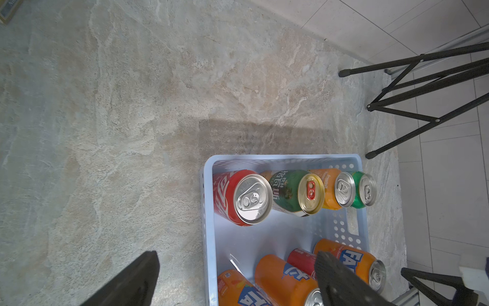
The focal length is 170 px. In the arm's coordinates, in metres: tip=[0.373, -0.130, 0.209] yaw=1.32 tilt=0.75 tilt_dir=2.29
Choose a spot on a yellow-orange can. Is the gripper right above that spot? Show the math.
Yellow-orange can: pixel (289, 287)
Spot straight below the gripper: (179, 210)
Gap right in the image ≈ 0.138 m
Gap up in the image ≈ -0.097 m
Image right, in the arm's axes = (cos(yaw), sin(yaw)) = (cos(1.32), sin(1.32)) = (0.248, 0.969)
Image up, in the arm's axes = (-sin(yaw), cos(yaw)) = (-0.969, 0.248)
Move = gap right × image right + gap up × image up = 0.138 × (0.248, 0.969) + (-0.097) × (-0.969, 0.248) = (0.128, 0.110) m
Target = tip + move = (0.373, -0.130) + (0.128, 0.110) = (0.501, -0.020) m
Distance to move = √(0.128² + 0.110²) = 0.169 m
Lined up (within 0.02 m)? 0.169 ≥ 0.02, so no
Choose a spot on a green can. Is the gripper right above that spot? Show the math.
Green can: pixel (365, 184)
Spot straight below the gripper: (179, 210)
Gap right in the image ≈ 0.294 m
Gap up in the image ≈ 0.037 m
Image right, in the arm's axes = (cos(yaw), sin(yaw)) = (cos(1.32), sin(1.32)) = (0.248, 0.969)
Image up, in the arm's axes = (-sin(yaw), cos(yaw)) = (-0.969, 0.248)
Move = gap right × image right + gap up × image up = 0.294 × (0.248, 0.969) + 0.037 × (-0.969, 0.248) = (0.037, 0.294) m
Target = tip + move = (0.373, -0.130) + (0.037, 0.294) = (0.410, 0.164) m
Distance to move = √(0.037² + 0.294²) = 0.296 m
Lined up (within 0.02 m)? 0.296 ≥ 0.02, so no
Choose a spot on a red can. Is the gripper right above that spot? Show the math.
Red can: pixel (243, 194)
Spot straight below the gripper: (179, 210)
Gap right in the image ≈ 0.049 m
Gap up in the image ≈ 0.026 m
Image right, in the arm's axes = (cos(yaw), sin(yaw)) = (cos(1.32), sin(1.32)) = (0.248, 0.969)
Image up, in the arm's axes = (-sin(yaw), cos(yaw)) = (-0.969, 0.248)
Move = gap right × image right + gap up × image up = 0.049 × (0.248, 0.969) + 0.026 × (-0.969, 0.248) = (-0.013, 0.054) m
Target = tip + move = (0.373, -0.130) + (-0.013, 0.054) = (0.360, -0.076) m
Distance to move = √((-0.013)² + 0.054²) = 0.056 m
Lined up (within 0.02 m)? 0.056 ≥ 0.02, so no
